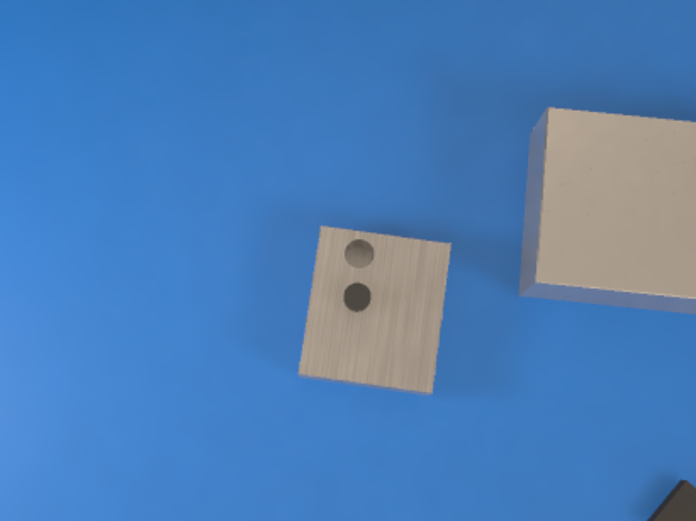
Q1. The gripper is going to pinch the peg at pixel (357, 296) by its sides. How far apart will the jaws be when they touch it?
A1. 15 mm.

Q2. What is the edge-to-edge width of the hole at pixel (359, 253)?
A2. 17 mm.

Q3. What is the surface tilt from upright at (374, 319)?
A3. 90°.

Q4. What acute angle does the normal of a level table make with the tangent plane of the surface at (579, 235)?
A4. 90°.

